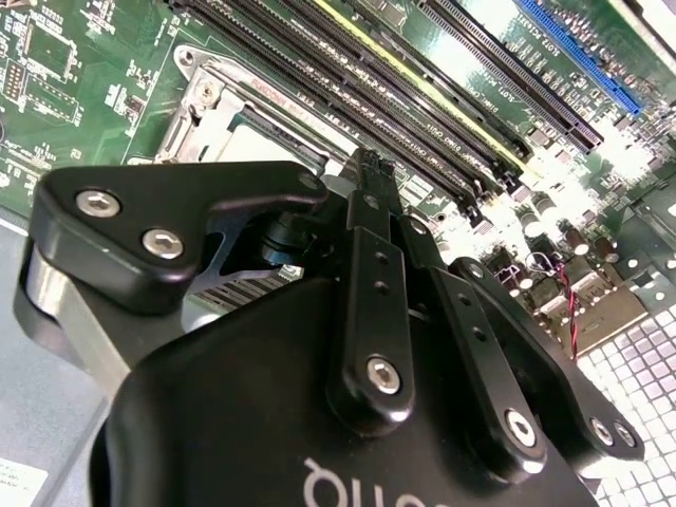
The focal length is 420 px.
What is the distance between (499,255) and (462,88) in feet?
0.285

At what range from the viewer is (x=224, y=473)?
51 mm

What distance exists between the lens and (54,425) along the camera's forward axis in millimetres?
164

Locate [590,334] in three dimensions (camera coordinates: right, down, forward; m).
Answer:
(0.121, 0.039, 0.197)

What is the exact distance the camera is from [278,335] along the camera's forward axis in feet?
0.244

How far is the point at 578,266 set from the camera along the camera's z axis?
20.4cm

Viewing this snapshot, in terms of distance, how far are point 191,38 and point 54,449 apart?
6.52 inches

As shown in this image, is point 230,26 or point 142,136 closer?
point 230,26

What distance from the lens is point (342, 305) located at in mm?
82

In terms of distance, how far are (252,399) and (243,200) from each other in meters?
0.050

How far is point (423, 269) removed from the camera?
0.111 meters

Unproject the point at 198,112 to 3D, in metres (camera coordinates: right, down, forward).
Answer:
(-0.055, -0.056, 0.168)

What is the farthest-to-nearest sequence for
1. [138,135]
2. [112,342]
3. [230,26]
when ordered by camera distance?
[138,135] > [230,26] > [112,342]

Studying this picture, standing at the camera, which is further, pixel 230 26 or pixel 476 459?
pixel 230 26

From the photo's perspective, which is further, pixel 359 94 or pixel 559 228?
pixel 559 228

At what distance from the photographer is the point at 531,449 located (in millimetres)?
70

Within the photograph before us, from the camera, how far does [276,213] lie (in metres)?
0.111

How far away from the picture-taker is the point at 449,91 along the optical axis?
0.163m

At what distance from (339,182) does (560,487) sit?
0.107 meters

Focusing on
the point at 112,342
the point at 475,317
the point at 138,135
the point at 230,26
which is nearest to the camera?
the point at 112,342

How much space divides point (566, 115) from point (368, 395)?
146 mm

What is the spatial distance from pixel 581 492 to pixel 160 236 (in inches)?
3.62

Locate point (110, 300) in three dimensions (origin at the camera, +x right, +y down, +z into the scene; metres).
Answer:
(-0.039, 0.008, 0.073)
